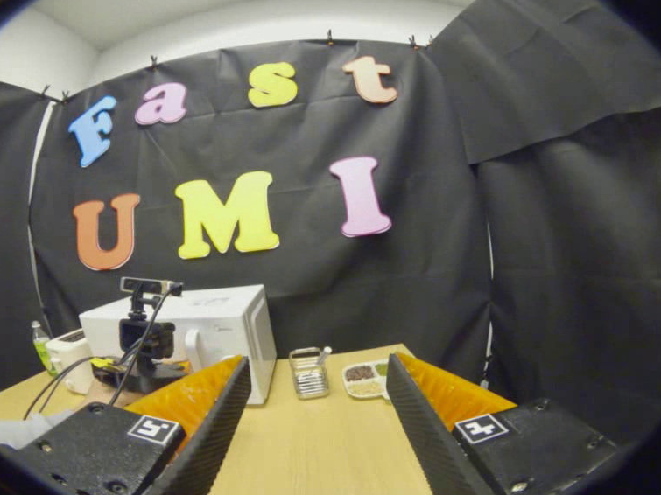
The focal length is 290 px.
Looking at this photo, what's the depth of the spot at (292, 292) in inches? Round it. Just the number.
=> 34
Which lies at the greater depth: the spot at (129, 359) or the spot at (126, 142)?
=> spot at (126, 142)
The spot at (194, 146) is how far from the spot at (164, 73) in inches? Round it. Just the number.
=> 19
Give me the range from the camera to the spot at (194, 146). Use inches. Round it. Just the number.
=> 34
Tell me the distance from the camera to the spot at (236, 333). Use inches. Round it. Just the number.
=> 18
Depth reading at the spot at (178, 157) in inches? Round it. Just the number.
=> 33
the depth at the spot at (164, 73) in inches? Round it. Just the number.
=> 31
